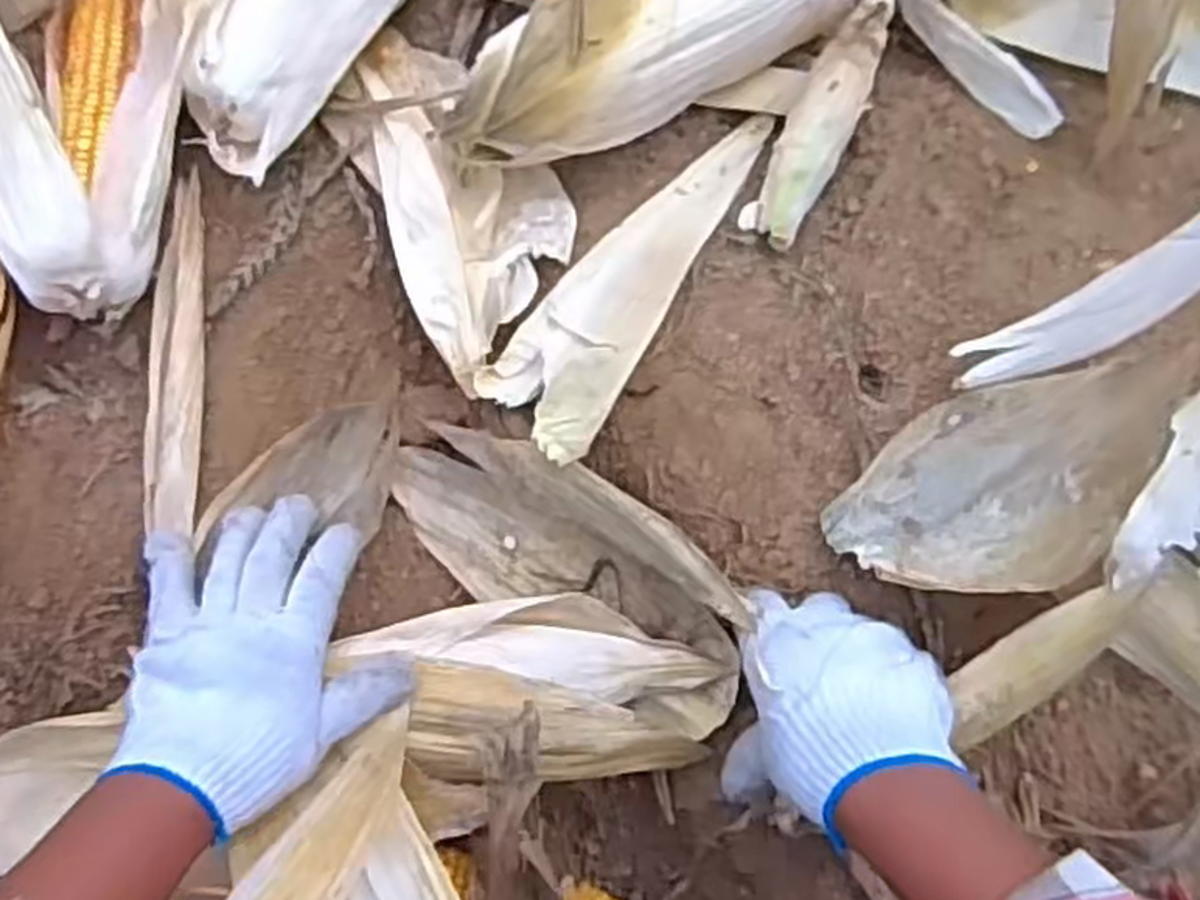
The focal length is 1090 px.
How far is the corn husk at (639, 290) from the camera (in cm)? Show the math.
Edges: (761, 115), (552, 462)
Real span ≈ 21.1 cm
Span in pixels = √((761 − 552)² + (462 − 115)²) = 405 px
Depth = focal length × real span ÷ span in pixels = 1090 × 21.1 ÷ 405 = 56.8 cm
